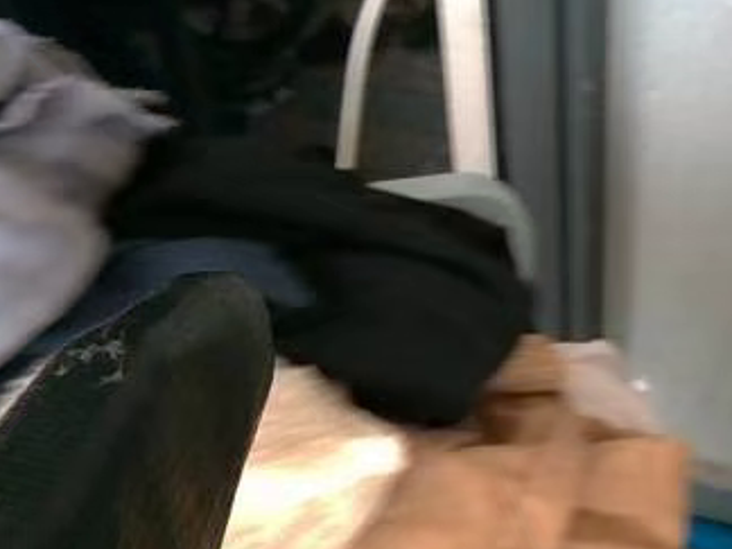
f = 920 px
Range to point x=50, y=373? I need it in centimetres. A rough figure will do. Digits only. 8
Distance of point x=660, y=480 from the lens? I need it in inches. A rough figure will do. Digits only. 11
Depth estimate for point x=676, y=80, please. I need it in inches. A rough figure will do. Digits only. 27
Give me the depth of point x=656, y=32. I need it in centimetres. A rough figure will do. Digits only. 68
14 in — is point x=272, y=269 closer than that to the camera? yes
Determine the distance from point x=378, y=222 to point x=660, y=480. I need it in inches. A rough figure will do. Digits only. 5
